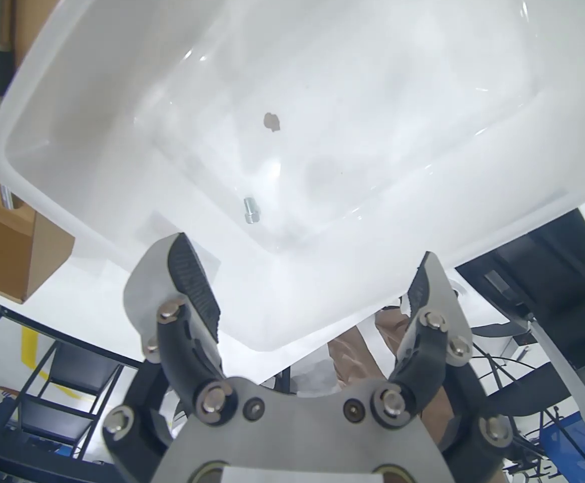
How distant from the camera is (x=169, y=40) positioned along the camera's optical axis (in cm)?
14.3

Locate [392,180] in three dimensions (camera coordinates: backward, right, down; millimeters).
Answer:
(-210, 89, -54)

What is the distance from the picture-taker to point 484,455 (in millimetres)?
56

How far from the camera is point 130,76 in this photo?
0.151 meters

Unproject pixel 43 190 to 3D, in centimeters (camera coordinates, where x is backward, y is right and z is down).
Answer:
(-11.3, -12.3, -2.5)

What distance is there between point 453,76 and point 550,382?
1586mm

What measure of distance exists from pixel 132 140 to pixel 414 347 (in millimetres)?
217

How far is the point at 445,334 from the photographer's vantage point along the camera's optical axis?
8.1 centimetres

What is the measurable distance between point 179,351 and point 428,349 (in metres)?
0.080

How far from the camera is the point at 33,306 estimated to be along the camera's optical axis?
298 mm

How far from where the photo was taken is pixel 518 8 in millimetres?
135

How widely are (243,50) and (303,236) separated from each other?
0.157m

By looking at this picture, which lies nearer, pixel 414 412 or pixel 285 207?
pixel 414 412

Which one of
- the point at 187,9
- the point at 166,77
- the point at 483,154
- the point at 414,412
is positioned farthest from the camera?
the point at 483,154

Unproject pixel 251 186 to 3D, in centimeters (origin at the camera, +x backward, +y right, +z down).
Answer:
(-21.2, -3.5, -4.8)

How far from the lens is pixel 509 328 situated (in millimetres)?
794

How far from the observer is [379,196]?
0.720 ft

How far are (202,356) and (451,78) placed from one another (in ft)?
0.752

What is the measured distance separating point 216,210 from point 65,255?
0.169 m

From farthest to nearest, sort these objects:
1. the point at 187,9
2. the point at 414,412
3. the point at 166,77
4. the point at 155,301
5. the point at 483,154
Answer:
the point at 483,154, the point at 166,77, the point at 187,9, the point at 155,301, the point at 414,412

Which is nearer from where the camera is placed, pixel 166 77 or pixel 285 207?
pixel 166 77

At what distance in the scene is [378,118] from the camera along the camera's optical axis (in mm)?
181

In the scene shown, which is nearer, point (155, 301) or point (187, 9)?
point (155, 301)
